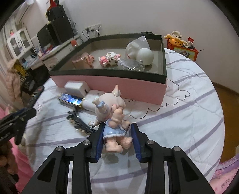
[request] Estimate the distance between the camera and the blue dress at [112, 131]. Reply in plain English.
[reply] Close to 9.2 cm.
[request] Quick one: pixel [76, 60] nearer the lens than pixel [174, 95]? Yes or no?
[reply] no
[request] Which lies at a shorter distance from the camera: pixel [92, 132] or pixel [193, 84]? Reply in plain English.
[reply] Looks like pixel [92, 132].
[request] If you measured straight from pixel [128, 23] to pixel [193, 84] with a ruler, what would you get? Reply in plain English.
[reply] It's about 104.8 cm.
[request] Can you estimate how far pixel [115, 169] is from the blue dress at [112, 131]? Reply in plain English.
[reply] That's roughly 5.7 cm.
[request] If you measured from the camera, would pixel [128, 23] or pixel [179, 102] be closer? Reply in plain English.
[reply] Pixel [179, 102] is in front.
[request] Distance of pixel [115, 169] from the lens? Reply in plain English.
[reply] I'd say 9.7 cm.
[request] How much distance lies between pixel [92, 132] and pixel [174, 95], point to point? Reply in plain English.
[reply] roughly 15.4 cm
